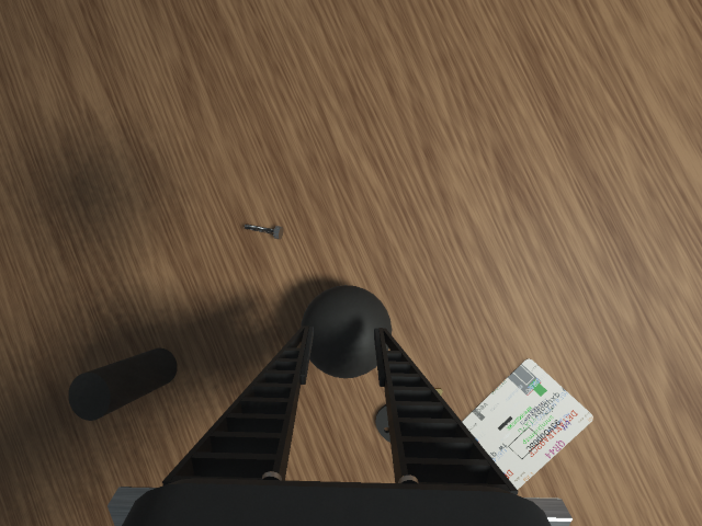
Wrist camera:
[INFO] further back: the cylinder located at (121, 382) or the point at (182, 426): point at (182, 426)
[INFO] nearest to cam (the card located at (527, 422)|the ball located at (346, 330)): ball
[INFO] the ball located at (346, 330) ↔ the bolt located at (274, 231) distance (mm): 95
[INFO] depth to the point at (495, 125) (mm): 236
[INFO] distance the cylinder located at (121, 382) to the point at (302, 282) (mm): 128
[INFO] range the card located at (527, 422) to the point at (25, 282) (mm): 396
